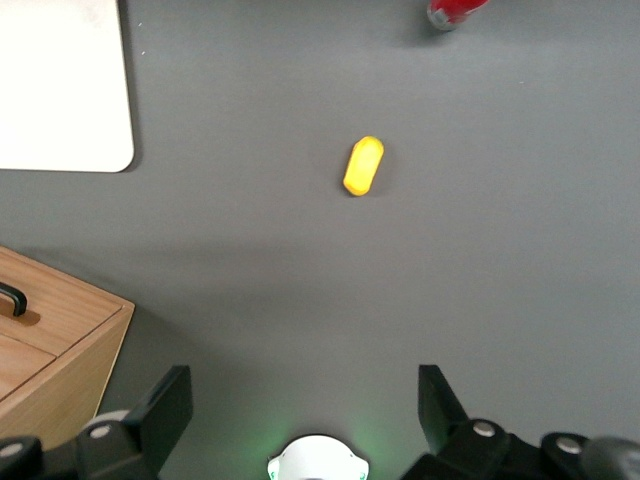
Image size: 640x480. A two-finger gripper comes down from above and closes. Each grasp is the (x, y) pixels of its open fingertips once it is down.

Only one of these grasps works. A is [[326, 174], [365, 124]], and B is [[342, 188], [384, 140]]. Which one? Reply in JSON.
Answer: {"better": "B", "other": "slips"}

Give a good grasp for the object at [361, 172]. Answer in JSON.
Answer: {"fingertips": [[342, 157], [380, 172]]}

